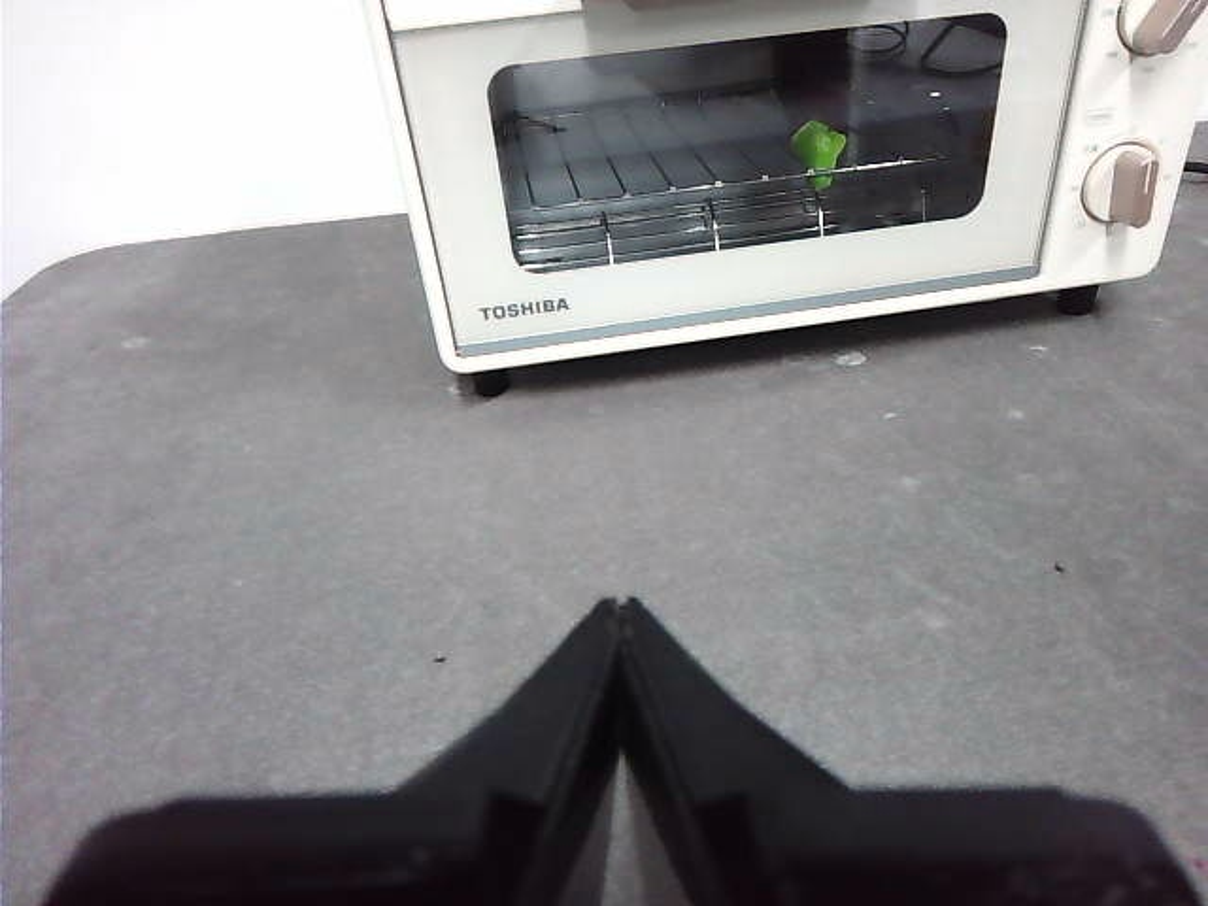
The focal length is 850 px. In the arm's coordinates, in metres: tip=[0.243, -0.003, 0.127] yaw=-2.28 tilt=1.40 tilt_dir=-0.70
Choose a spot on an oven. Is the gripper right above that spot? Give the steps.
Oven: pixel (1042, 136)
Where the gripper would land: below the image
Offset right in the image ≈ 0.193 m
Offset up in the image ≈ 0.319 m
Image right, in the arm's axes = (cos(yaw), sin(yaw)) = (cos(-2.28), sin(-2.28)) = (-0.651, -0.759)
Image up, in the arm's axes = (-sin(yaw), cos(yaw)) = (0.759, -0.651)
Move = offset right × image right + offset up × image up = 0.193 × (-0.651, -0.759) + 0.319 × (0.759, -0.651) = (0.116, -0.354) m
New position = tip + move = (0.243, -0.003) + (0.116, -0.354) = (0.359, -0.357) m
Distance to move = √(0.116² + (-0.354)²) = 0.373 m
Lined up (within 0.02 m)? 0.373 ≥ 0.02, so no
